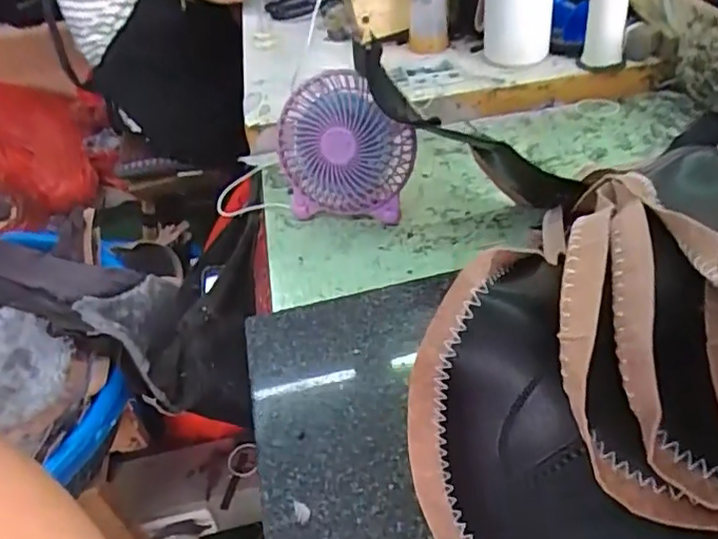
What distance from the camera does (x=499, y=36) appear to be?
94.0 cm

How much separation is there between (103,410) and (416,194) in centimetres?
37.8

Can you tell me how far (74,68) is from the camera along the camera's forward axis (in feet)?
3.285

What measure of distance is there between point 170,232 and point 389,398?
2.637ft

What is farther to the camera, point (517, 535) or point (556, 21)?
point (556, 21)

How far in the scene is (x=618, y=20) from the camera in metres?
0.742

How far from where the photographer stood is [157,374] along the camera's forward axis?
2.046ft

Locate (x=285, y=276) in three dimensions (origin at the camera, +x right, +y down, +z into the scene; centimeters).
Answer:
(-6.3, 0.6, 53.4)

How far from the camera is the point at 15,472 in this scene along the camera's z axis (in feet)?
0.998

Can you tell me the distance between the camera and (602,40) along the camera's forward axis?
74.8 centimetres

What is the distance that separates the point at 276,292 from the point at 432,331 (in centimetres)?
26.5

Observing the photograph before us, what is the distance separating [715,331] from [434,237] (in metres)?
0.329

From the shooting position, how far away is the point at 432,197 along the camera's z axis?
23.50 inches

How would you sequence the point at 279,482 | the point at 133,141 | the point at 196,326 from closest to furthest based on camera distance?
the point at 279,482 → the point at 196,326 → the point at 133,141

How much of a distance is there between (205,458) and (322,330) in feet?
1.883

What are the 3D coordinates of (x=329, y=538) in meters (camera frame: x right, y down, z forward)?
(-0.015, 0.143, 0.328)

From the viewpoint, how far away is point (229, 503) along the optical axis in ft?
2.934

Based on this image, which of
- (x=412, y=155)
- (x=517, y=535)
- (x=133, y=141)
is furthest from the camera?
(x=133, y=141)

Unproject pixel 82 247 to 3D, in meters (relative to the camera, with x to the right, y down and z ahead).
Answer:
(-0.346, -0.028, 0.788)

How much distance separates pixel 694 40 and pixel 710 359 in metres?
0.636

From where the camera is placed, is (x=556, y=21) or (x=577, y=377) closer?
(x=577, y=377)

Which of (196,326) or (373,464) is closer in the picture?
(373,464)

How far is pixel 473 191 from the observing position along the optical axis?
0.610 metres
